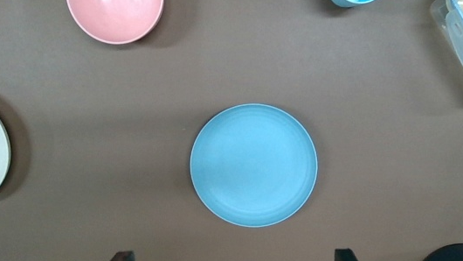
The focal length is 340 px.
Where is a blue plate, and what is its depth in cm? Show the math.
Position in the image: (253, 156)
Opposite edges: (190, 165), (316, 165)
Span in pixels = 316 - 190 = 126 px
Actual span ≈ 20.2 cm
Distance from the camera = focal length * actual span / span in pixels = 340 * 20.2 / 126 = 54.5 cm
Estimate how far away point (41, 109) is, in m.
0.540
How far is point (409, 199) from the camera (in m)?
0.557
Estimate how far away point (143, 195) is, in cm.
56.1
